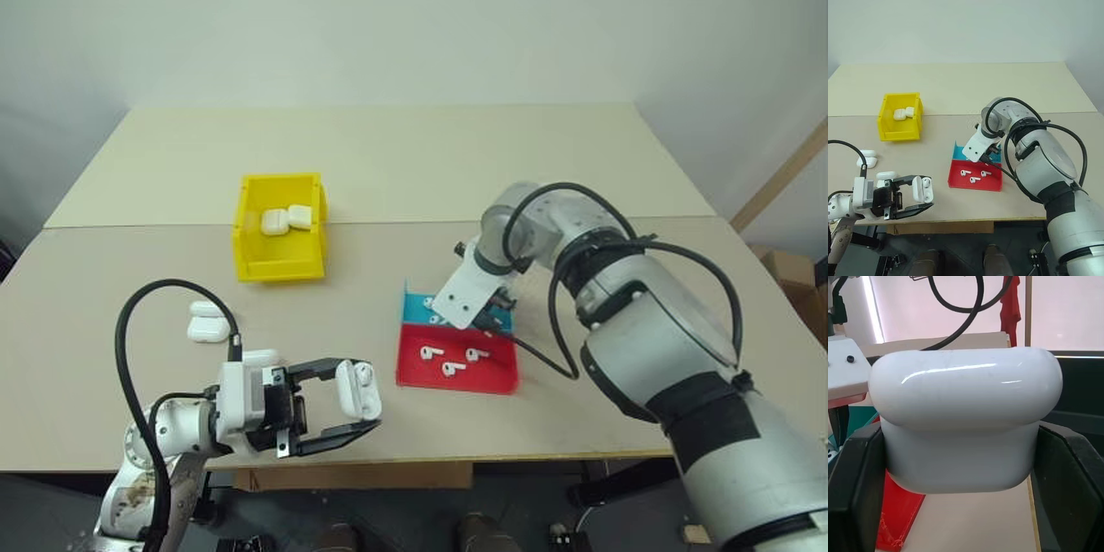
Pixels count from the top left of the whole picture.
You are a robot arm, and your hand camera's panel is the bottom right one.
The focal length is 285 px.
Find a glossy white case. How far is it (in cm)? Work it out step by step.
Location: (967, 422)
Edges: (881, 423), (1042, 418)
Size in pixels = sqrt((1042 - 881)^2 + (423 - 418)^2) = 161 px
Actual size: about 4.7 cm
Distance = focal length * actual size / size in pixels = 285 * 4.7 / 161 = 8.3 cm
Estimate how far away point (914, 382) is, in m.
0.074
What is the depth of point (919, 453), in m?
0.086
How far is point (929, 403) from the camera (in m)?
0.074
